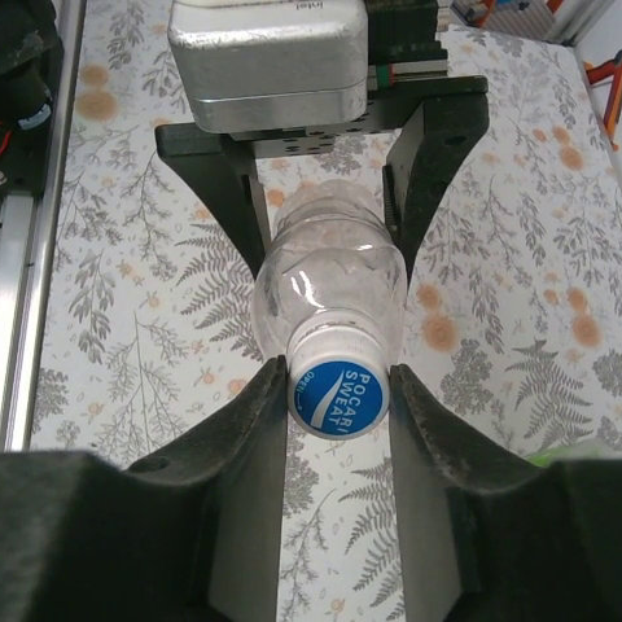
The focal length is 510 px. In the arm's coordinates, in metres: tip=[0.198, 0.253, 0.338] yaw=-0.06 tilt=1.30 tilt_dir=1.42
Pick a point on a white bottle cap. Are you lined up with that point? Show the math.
White bottle cap: at (337, 389)
Going straight down, the gripper lands at: (341, 374)
Gap right in the image ≈ -0.003 m
Gap up in the image ≈ -0.006 m
Image right, in the arm's axes = (cos(yaw), sin(yaw)) = (cos(-0.06), sin(-0.06)) = (0.998, -0.060)
Image up, in the arm's axes = (-sin(yaw), cos(yaw)) = (0.060, 0.998)
Move = gap right × image right + gap up × image up = -0.003 × (0.998, -0.060) + (-0.006) × (0.060, 0.998) = (-0.003, -0.006) m
Target = tip + move = (0.198, 0.253) + (-0.003, -0.006) = (0.195, 0.247) m
Length of the move = √((-0.003)² + (-0.006)²) = 0.007 m
Lined up (within 0.02 m)? 0.007 < 0.02, so yes
